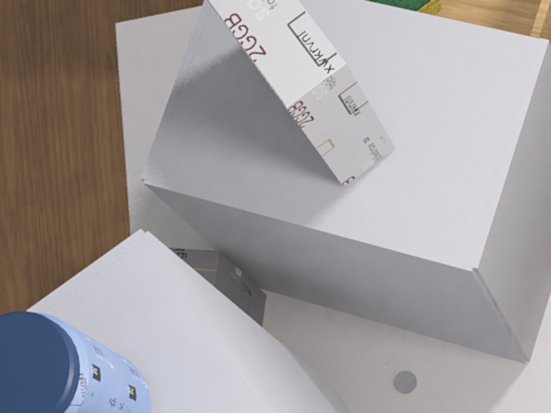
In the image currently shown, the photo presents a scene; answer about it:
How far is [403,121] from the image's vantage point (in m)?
1.471

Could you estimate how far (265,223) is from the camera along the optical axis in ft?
4.955

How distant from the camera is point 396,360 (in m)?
1.819

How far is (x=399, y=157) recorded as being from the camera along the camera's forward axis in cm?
146.3

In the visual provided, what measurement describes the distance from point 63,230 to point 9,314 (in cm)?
184.1

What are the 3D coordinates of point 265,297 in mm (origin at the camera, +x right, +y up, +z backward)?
(-11, -100, -1872)

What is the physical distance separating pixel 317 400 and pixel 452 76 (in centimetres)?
32.5

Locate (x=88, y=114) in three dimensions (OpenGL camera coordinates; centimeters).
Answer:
(-32.7, 16.0, -296.0)

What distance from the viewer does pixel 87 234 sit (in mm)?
2895

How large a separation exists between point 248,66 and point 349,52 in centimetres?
9.3

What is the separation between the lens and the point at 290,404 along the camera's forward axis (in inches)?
52.82

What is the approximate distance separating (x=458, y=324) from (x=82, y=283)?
558mm

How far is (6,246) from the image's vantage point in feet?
9.604

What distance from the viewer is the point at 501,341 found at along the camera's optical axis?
169.6 cm

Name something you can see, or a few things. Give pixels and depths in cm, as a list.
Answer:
- coin (405, 382): 180.8 cm

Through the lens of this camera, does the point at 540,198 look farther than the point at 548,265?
No

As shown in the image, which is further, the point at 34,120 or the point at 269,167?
the point at 34,120

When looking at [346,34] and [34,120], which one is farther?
[34,120]
